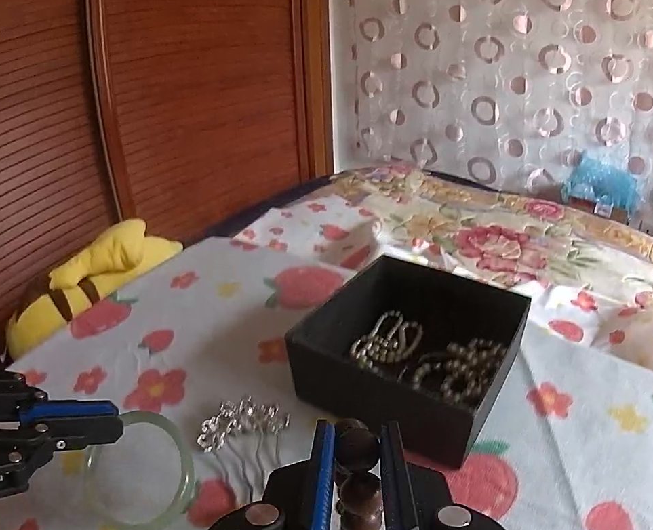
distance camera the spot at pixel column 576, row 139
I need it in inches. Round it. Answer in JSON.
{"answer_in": 66}
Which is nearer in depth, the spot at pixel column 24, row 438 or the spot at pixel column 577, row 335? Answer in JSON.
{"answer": "spot at pixel column 24, row 438"}
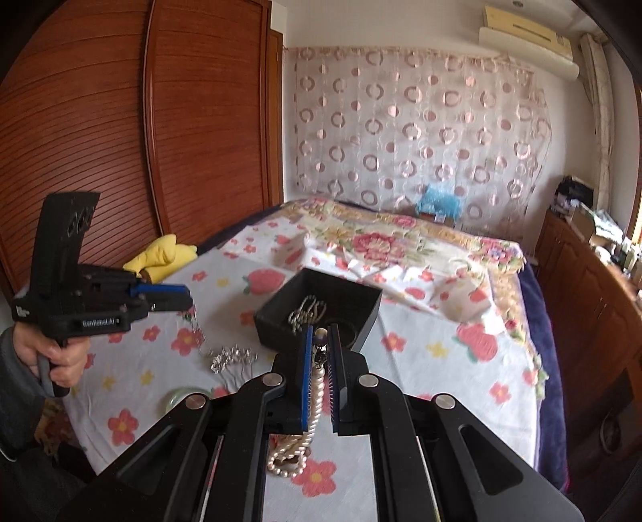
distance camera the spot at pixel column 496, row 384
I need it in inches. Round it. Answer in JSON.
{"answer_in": 10}
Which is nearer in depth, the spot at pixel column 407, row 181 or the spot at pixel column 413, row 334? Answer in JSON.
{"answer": "spot at pixel column 413, row 334"}
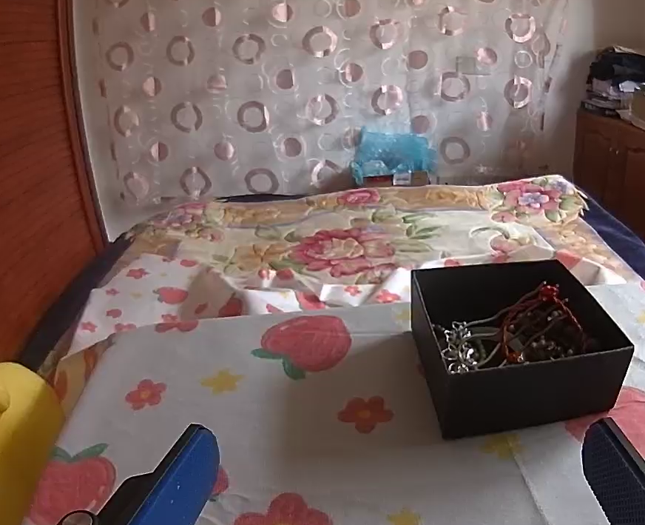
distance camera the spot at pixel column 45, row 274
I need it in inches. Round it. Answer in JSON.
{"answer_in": 38}
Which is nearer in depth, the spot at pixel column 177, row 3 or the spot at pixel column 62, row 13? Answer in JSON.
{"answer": "spot at pixel column 62, row 13"}
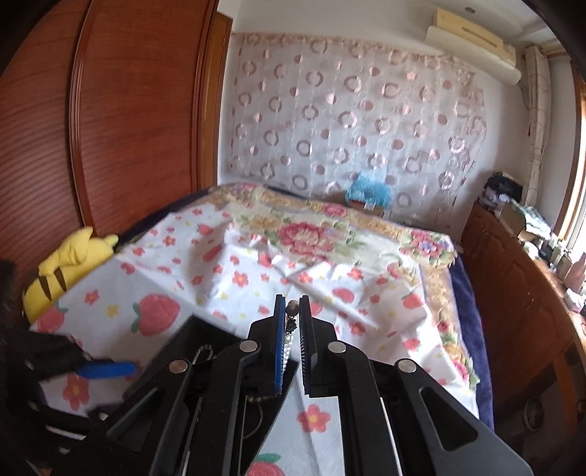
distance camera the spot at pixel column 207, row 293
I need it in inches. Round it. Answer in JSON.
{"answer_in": 22}
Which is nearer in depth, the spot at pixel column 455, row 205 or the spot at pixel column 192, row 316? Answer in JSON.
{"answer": "spot at pixel column 192, row 316"}
